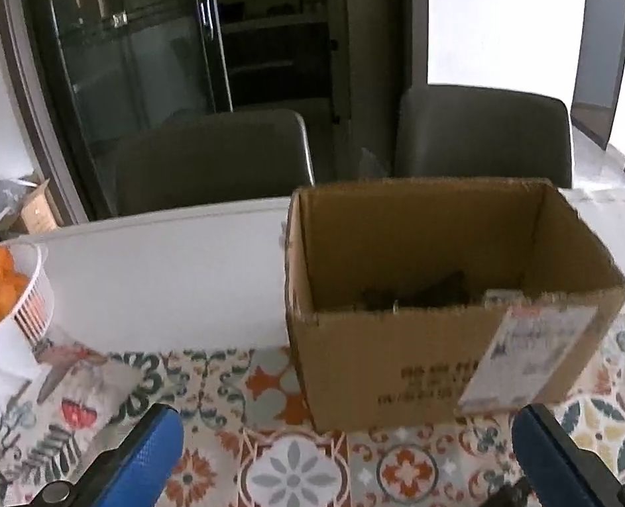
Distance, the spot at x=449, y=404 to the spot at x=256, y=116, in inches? about 21.3 inches
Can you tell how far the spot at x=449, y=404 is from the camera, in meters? about 0.293 meters
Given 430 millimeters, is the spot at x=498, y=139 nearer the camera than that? nope
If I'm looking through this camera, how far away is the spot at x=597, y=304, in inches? about 8.7 inches
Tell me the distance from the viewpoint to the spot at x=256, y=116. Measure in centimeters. about 65.4 centimeters
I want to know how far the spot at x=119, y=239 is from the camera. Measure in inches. about 23.8 inches
